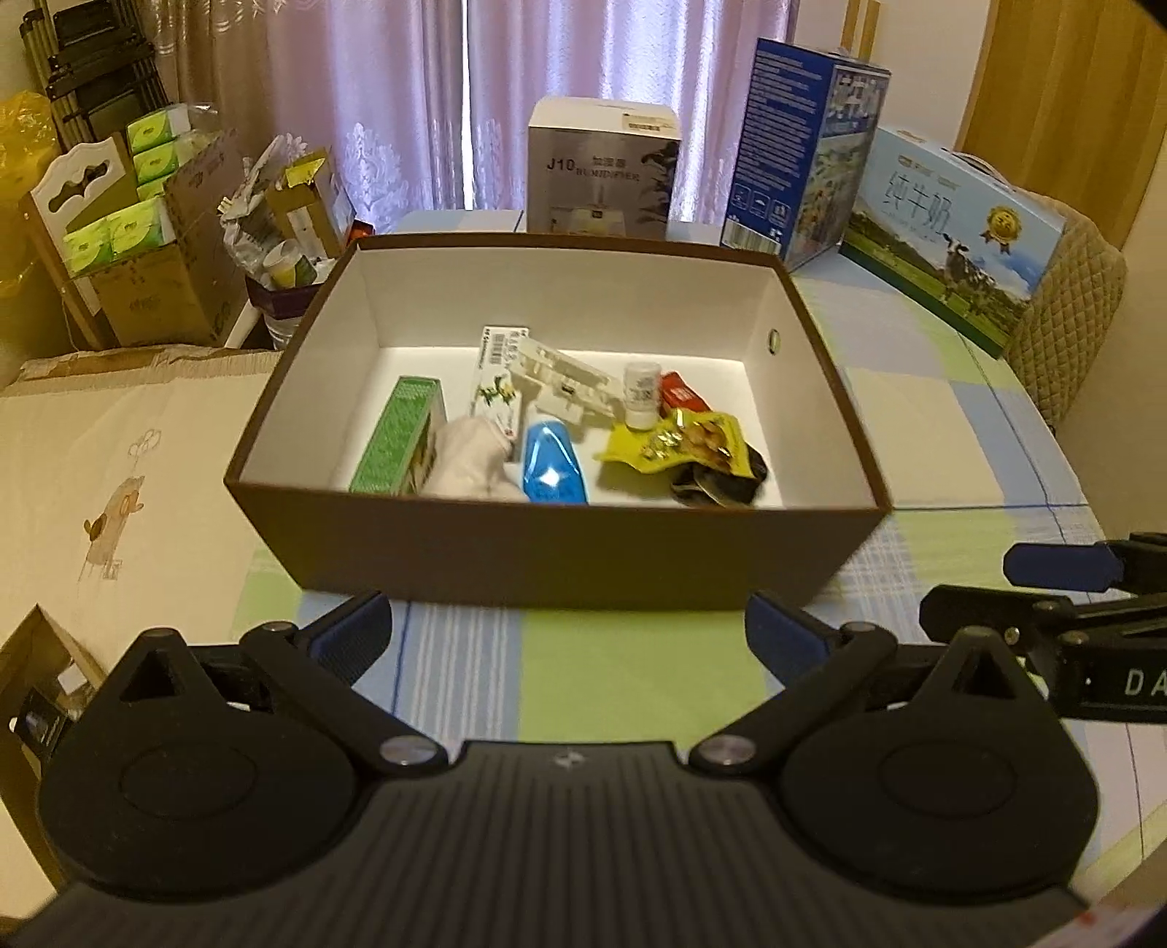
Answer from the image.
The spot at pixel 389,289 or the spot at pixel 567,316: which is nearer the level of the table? spot at pixel 567,316
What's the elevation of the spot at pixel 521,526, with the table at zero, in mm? 98
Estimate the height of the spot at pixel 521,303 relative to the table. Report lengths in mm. 52
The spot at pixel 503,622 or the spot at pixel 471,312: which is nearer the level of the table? spot at pixel 503,622
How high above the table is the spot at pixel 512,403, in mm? 27
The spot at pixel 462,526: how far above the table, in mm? 96
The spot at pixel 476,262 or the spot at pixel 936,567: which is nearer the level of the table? spot at pixel 936,567
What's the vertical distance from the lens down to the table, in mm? 312
